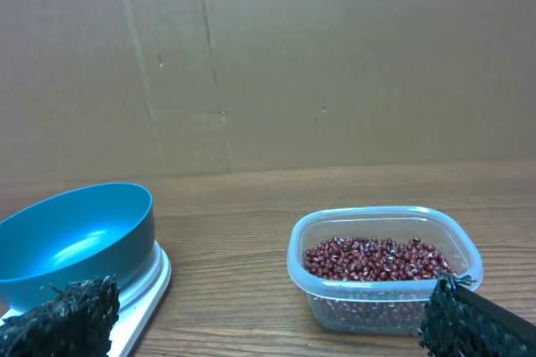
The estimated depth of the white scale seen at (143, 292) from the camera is 33.1 centimeters.
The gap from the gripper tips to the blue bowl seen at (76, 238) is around 38.3 centimeters.
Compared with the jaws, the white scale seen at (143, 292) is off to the left.
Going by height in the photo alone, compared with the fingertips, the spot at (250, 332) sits lower.
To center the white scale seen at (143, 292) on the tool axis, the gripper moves 13.8 centimeters to the left and 17.4 centimeters down.
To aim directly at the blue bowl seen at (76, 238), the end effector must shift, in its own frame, down.
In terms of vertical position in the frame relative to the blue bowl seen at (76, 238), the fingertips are further down.
